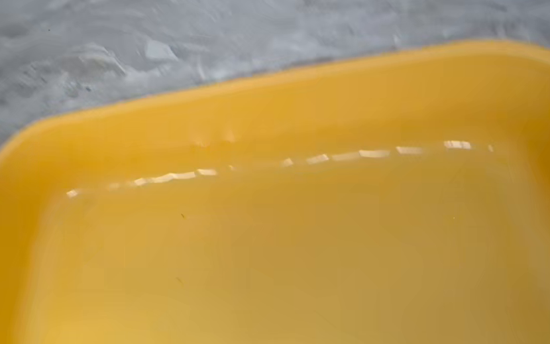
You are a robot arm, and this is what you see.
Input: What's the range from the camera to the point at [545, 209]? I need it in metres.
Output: 0.303 m
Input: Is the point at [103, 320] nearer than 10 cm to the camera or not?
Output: No
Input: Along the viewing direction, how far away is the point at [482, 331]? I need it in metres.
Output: 0.284 m
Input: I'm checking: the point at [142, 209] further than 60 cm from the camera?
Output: No
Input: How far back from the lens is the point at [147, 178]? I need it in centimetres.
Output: 33.9 cm
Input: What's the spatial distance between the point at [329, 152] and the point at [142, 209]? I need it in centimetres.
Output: 14.1 cm
